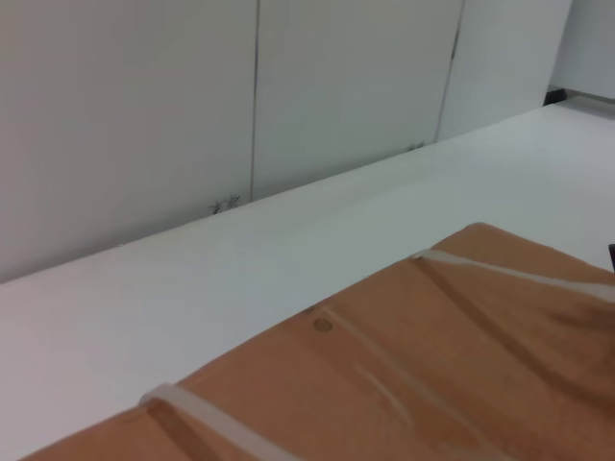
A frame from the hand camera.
the surface at (x=488, y=359) depth value: 50.8 cm
the surface at (x=72, y=190)/the surface at (x=509, y=357) farther from lens: the surface at (x=72, y=190)
camera-to-surface at (x=482, y=189) distance: 85.2 cm
camera depth of the surface at (x=48, y=317): 56.9 cm
depth to the surface at (x=431, y=317): 55.9 cm
